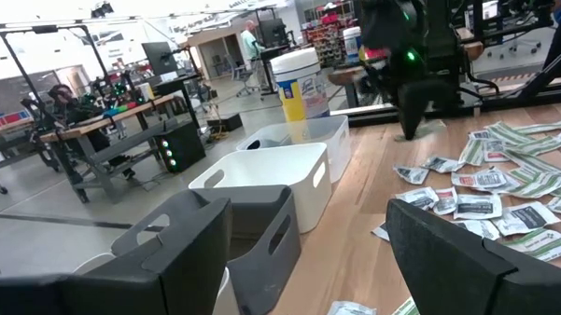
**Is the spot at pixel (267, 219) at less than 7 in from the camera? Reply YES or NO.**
NO.

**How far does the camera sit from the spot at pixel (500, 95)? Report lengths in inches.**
Roughly 25 in.

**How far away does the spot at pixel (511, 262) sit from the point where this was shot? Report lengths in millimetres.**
Roughly 61 mm.

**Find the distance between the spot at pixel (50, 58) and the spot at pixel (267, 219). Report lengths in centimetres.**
Roughly 442 cm.

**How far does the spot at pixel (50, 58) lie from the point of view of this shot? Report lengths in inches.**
Roughly 144 in.

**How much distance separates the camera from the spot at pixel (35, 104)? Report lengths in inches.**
Roughly 127 in.

